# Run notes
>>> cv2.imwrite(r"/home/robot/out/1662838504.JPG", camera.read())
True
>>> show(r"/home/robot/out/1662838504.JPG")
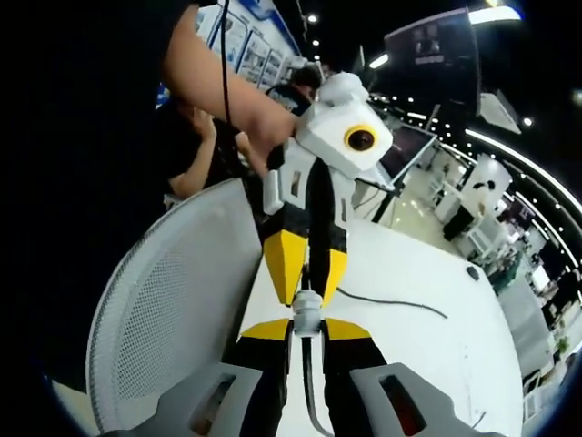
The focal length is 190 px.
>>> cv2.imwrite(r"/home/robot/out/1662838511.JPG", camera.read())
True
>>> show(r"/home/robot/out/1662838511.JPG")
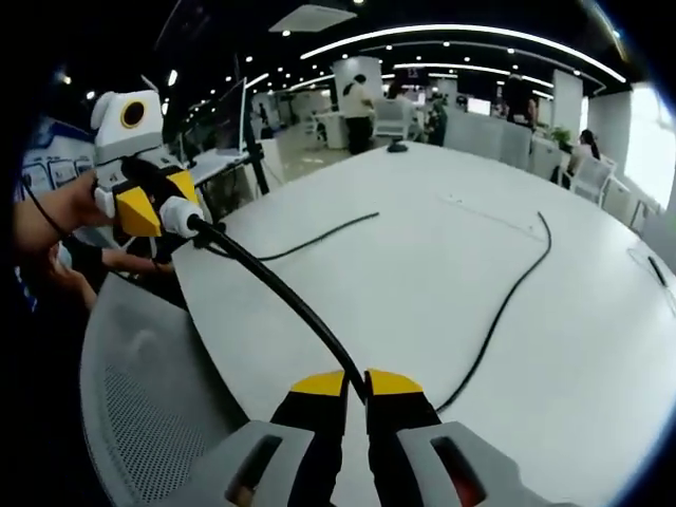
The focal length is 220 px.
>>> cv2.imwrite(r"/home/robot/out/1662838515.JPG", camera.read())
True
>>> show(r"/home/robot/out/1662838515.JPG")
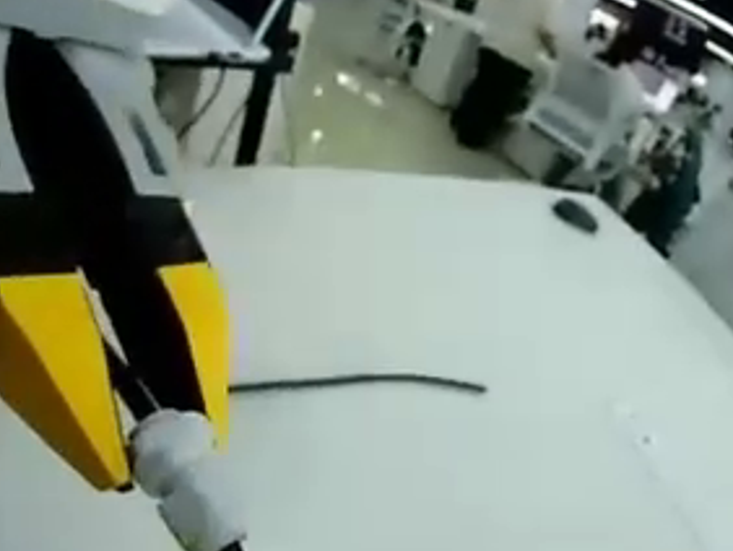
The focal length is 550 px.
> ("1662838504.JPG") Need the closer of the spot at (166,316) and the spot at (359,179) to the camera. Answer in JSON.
{"estimate": "spot at (166,316)"}
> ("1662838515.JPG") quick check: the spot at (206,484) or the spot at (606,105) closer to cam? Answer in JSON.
{"estimate": "spot at (206,484)"}
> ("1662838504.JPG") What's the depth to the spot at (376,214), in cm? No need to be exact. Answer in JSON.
{"estimate_cm": 81}
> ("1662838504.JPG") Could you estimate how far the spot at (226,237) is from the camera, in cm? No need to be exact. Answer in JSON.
{"estimate_cm": 31}
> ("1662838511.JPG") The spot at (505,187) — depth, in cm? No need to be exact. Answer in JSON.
{"estimate_cm": 57}
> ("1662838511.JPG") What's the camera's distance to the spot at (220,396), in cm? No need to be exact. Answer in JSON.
{"estimate_cm": 22}
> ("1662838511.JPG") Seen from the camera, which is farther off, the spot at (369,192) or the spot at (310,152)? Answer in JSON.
{"estimate": "spot at (310,152)"}
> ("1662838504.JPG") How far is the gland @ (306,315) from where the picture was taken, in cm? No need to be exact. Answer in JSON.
{"estimate_cm": 11}
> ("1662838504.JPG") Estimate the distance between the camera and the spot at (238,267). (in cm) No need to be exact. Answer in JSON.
{"estimate_cm": 34}
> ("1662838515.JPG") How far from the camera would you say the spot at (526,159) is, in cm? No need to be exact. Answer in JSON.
{"estimate_cm": 341}
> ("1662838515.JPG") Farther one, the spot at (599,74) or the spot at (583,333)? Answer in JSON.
{"estimate": "spot at (599,74)"}
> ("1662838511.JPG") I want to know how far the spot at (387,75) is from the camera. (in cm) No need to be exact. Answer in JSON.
{"estimate_cm": 413}
